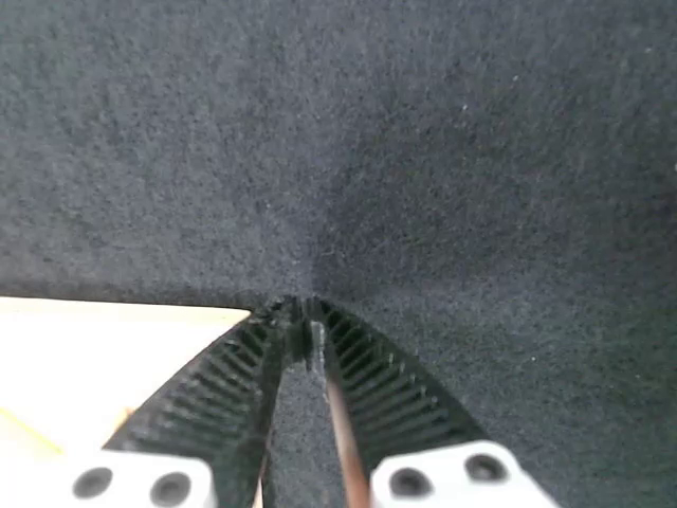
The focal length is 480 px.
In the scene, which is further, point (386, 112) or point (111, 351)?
point (111, 351)

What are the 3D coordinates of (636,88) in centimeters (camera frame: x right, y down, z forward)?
(6.7, -3.5, 10.6)

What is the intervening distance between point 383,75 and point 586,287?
0.075m

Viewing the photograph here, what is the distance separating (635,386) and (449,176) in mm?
82

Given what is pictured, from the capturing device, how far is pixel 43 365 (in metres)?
0.146

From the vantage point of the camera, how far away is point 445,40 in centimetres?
10.6

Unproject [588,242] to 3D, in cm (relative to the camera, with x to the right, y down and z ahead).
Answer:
(6.4, -0.1, 12.0)

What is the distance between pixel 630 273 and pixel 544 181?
34mm

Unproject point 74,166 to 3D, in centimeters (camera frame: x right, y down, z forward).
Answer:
(-6.6, -2.1, 12.4)

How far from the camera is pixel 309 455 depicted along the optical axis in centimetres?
15.4

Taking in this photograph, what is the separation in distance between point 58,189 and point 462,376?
12.2 cm

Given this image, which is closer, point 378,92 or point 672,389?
point 378,92

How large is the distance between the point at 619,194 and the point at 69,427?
0.173 m

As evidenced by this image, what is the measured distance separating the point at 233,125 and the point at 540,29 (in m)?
0.072

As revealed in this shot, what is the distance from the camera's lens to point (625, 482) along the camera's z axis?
148mm

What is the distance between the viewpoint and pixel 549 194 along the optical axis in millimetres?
117

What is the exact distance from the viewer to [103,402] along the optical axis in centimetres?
15.0

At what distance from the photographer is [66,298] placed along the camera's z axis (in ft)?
0.460

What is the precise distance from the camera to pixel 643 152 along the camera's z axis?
0.111 meters

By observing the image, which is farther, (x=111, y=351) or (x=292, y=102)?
(x=111, y=351)

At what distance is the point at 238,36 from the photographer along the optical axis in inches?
4.29
